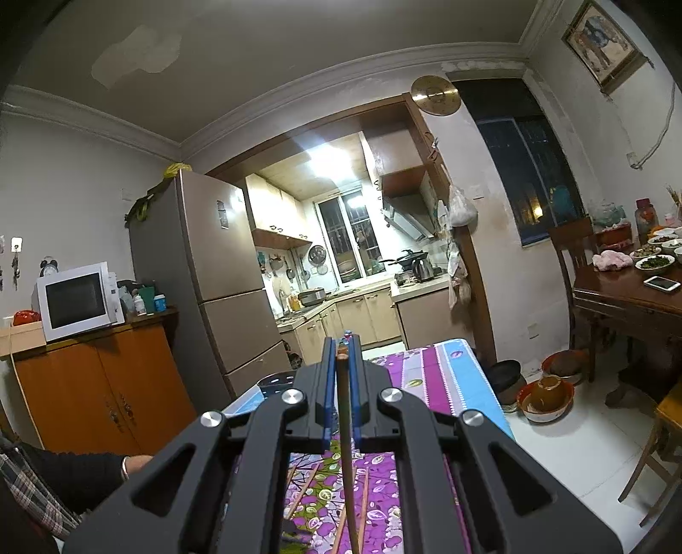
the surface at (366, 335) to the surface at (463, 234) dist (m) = 2.2
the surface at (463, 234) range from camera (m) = 1.5
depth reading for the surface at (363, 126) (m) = 1.7
